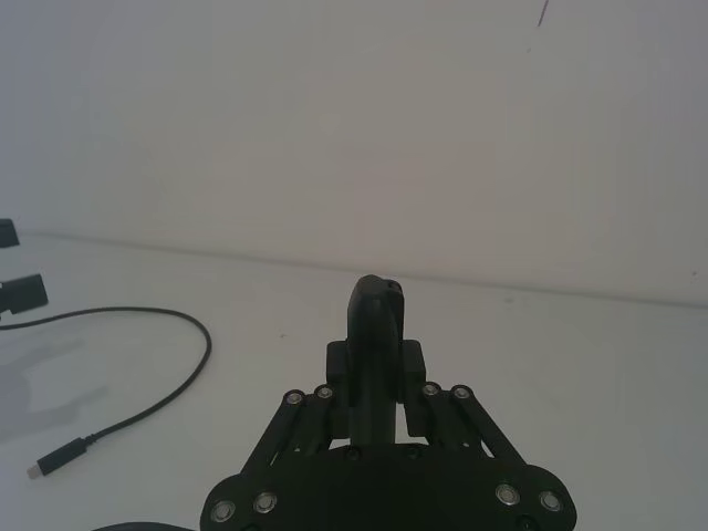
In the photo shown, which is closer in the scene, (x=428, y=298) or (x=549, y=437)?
(x=549, y=437)

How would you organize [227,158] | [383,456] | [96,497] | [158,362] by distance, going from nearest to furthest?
[383,456], [96,497], [158,362], [227,158]

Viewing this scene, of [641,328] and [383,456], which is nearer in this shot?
[383,456]

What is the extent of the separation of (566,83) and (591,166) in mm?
97

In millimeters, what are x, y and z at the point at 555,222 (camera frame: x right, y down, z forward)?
(239, -51, 518)

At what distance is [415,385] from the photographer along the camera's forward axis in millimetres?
151

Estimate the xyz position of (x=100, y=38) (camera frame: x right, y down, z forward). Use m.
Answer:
(-0.280, -0.249, 0.471)

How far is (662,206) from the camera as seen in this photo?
0.494m

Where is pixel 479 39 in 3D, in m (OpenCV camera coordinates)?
(0.124, -0.227, 0.433)

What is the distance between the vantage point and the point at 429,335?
430 mm

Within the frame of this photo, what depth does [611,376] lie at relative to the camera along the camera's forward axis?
0.388 meters

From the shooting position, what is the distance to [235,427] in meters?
0.319

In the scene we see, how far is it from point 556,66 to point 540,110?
0.142 ft

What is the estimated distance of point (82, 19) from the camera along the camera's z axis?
46.5cm

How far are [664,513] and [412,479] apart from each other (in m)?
0.271

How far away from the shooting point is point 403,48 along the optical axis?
444 mm

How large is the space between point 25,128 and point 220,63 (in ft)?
0.929

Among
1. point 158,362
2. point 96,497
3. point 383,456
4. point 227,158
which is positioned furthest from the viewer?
point 227,158

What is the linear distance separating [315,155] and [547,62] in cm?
26.3

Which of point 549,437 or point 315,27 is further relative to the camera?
point 315,27

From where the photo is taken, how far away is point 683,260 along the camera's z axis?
0.517m

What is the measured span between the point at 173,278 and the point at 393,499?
18.13 inches

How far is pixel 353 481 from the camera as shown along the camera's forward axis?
0.339 feet
